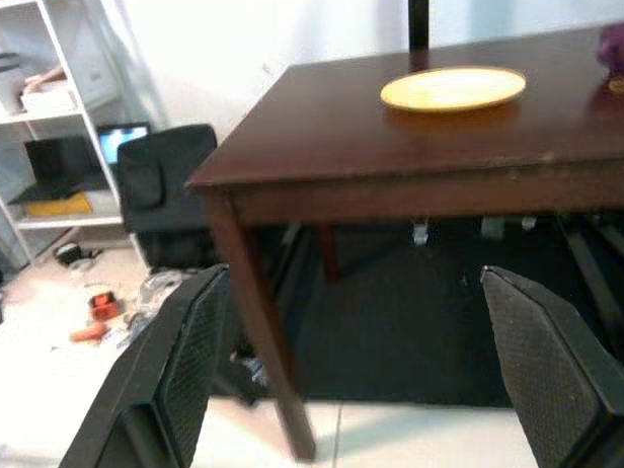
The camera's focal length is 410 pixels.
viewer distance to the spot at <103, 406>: 68 mm.
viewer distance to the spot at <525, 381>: 91 mm.
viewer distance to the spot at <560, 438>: 77 mm.
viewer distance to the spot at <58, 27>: 1272 mm.
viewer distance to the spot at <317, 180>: 463 mm.
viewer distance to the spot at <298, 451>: 824 mm.
